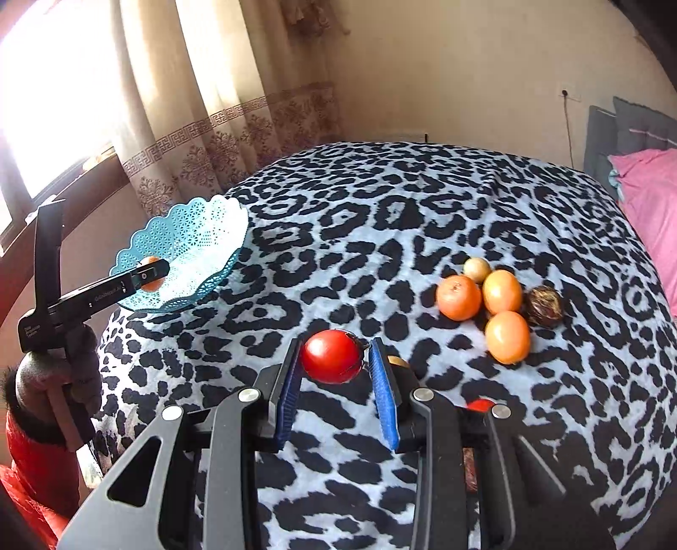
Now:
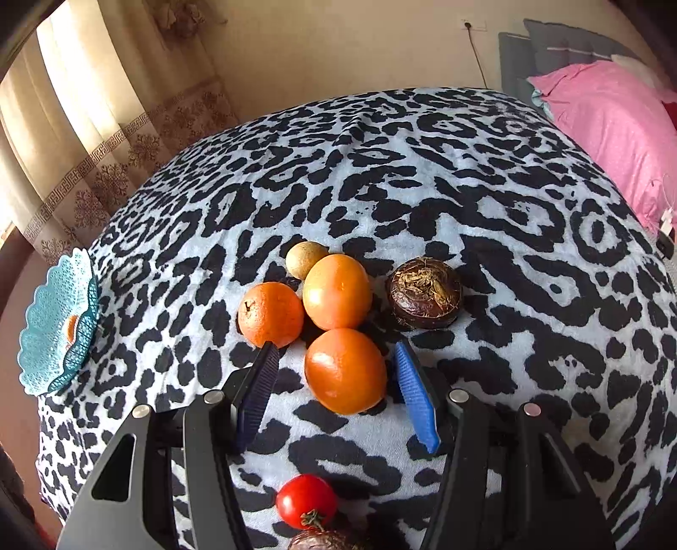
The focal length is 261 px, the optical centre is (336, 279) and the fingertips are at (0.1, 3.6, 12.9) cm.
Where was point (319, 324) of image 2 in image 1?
[493, 309]
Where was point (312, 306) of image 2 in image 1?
[492, 297]
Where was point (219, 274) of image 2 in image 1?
[399, 262]
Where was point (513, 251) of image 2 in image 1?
[587, 297]
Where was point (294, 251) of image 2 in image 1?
[472, 261]
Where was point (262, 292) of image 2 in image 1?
[464, 279]
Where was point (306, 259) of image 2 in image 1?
[481, 268]
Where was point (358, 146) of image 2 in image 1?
[496, 199]
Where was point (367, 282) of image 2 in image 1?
[520, 291]
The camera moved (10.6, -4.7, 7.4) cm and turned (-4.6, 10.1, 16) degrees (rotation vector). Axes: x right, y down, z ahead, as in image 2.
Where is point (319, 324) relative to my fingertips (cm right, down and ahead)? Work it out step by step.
Match in image 1: (493, 309)
Lens distortion: too large to triangulate
Depth by eye ≈ 13.5 cm
Right of the camera = (x - centre x) × depth / focal length = (319 - 336) × 13.5 / 261 = -0.9 cm
Down from the camera = (y - centre y) × depth / focal length = (324 - 279) × 13.5 / 261 = 2.3 cm
From the fingertips = (right, down, depth) - fingertips = (-0.9, 2.3, 13.5) - (0.1, 3.6, 12.9) = (-1.0, -1.3, 0.6) cm
Between the fingers? maybe
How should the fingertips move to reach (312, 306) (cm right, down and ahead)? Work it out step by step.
Match in image 1: (492, 297)
Lens distortion: too large to triangulate
Depth by eye ≈ 13.5 cm
Right of the camera = (x - centre x) × depth / focal length = (312 - 336) × 13.5 / 261 = -1.2 cm
Down from the camera = (y - centre y) × depth / focal length = (306 - 279) × 13.5 / 261 = 1.4 cm
From the fingertips = (right, down, depth) - fingertips = (-1.2, 1.4, 13.5) - (0.1, 3.6, 12.9) = (-1.3, -2.2, 0.6) cm
Between the fingers? no
